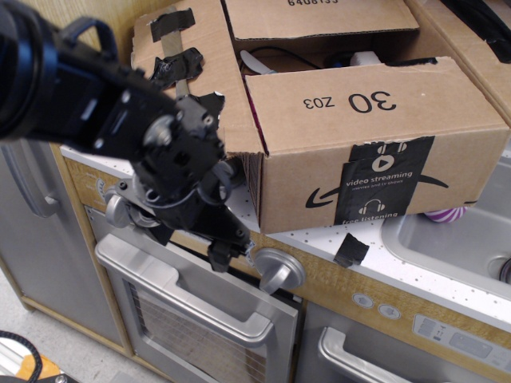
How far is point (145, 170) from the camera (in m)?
0.253
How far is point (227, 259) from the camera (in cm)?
32.9
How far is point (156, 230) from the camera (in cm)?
37.2
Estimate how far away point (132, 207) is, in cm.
34.2
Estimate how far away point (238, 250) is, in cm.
32.7
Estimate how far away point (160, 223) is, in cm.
37.6
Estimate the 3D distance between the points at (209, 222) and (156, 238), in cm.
7.9
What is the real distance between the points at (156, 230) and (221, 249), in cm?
7.2
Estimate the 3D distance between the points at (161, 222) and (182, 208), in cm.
9.1
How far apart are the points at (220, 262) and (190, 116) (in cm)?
11.8
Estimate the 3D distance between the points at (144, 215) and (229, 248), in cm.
6.8
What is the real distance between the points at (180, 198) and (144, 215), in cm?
7.7
